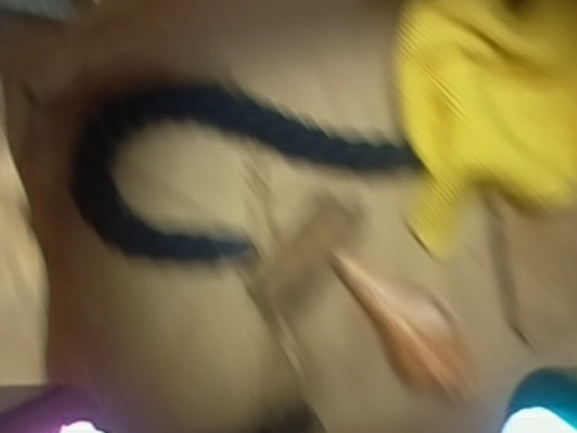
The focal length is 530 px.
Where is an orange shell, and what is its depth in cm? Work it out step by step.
Pixel: (414, 329)
Edge pixels: (379, 336), (438, 300)
Span in pixels = √((438 − 379)² + (336 − 300)²) = 69 px
Physical span ≈ 2.9 cm
Depth = focal length × physical span ÷ span in pixels = 530 × 2.9 ÷ 69 = 22.3 cm
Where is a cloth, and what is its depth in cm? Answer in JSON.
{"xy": [523, 97], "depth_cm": 22.1}
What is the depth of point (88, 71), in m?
0.221
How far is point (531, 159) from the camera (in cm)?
21.6
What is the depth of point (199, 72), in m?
0.227
